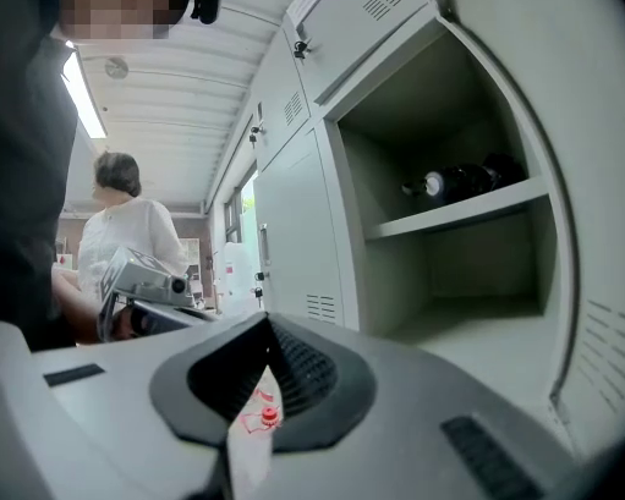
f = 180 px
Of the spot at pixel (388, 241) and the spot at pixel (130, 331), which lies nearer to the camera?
The closer one is the spot at pixel (130, 331).

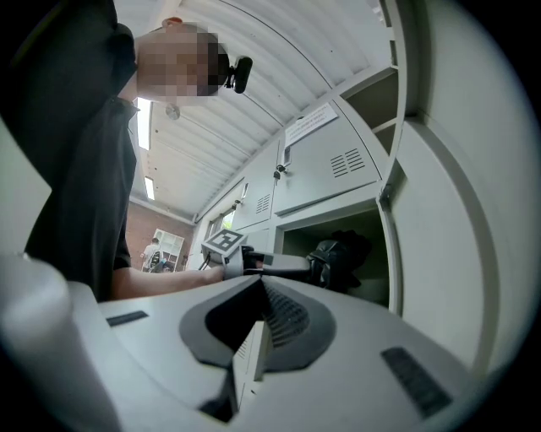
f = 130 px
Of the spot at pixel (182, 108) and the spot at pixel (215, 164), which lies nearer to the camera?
The closer one is the spot at pixel (182, 108).

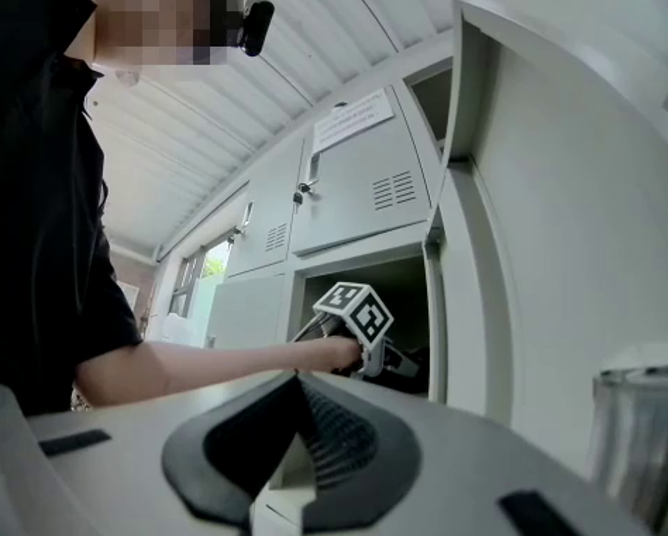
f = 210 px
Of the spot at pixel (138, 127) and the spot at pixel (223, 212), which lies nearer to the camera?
The closer one is the spot at pixel (138, 127).

